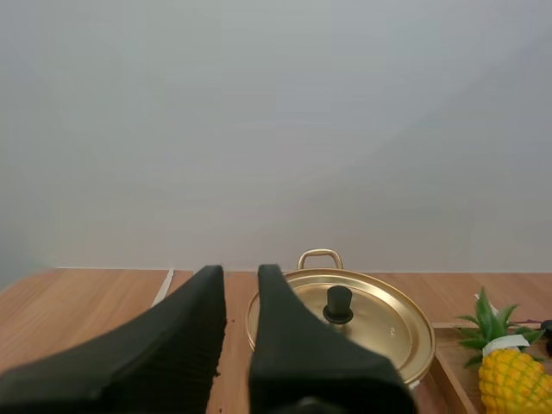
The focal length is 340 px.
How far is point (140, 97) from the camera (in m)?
0.428
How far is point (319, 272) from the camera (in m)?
0.386
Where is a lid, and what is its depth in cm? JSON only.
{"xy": [388, 323], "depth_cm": 30.9}
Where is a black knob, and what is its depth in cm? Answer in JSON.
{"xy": [338, 312], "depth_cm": 30.3}
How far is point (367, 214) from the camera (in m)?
0.498
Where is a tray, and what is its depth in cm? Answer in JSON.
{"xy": [449, 390], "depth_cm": 30.8}
